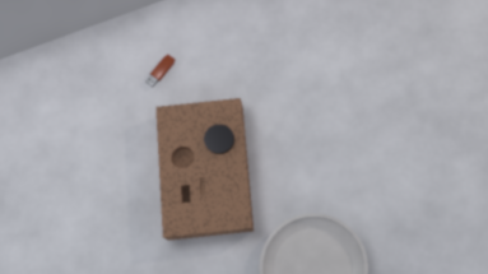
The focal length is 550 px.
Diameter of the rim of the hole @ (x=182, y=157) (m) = 0.029 m
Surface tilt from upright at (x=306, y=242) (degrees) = 90 deg
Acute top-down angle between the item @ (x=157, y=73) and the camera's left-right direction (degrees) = 53 deg
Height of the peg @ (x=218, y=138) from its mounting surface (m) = 0.007 m
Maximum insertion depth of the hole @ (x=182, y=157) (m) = 0.012 m
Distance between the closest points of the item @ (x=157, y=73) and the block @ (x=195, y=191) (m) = 0.039 m
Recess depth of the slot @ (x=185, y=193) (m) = 0.017 m
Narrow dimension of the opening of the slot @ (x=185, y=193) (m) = 0.011 m
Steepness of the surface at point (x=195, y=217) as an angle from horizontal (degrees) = 0 deg
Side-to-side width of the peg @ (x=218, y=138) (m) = 0.038 m
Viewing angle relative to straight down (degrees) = 19 deg
